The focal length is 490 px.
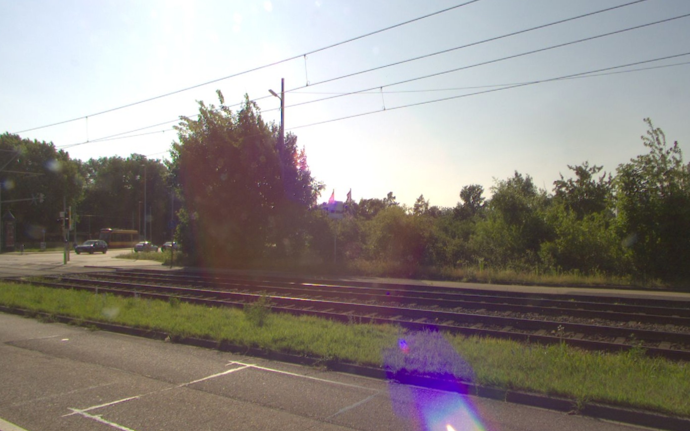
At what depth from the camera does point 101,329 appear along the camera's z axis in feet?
29.3

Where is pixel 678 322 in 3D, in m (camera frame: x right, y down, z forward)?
(6.73, 2.08, 9.69)

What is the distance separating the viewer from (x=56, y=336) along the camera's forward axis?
835cm

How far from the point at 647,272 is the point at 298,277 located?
14.1 metres

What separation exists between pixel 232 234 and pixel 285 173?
5364 millimetres

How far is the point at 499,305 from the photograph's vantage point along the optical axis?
1194cm

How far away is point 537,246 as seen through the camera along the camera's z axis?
924 inches

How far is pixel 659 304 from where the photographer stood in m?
12.0

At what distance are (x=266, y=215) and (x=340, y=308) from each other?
19.1 m

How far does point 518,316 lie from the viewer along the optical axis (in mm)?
10745

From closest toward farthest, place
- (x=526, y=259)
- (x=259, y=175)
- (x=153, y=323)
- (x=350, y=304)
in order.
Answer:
(x=153, y=323), (x=350, y=304), (x=526, y=259), (x=259, y=175)

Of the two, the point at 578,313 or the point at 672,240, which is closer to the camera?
the point at 578,313

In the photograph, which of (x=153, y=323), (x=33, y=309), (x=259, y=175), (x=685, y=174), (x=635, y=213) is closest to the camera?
(x=153, y=323)

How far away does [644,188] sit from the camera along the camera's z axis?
1866 cm

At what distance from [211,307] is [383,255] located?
1453 centimetres

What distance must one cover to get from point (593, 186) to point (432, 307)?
102ft

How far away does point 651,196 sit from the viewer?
18166 millimetres

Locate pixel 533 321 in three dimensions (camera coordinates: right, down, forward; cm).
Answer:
(372, 201, 956)

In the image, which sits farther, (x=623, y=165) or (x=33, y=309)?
(x=623, y=165)

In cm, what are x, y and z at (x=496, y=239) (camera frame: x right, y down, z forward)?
(737, 114, 2371)

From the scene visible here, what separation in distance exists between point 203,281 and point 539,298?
13834mm

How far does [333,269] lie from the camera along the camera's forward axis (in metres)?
25.8
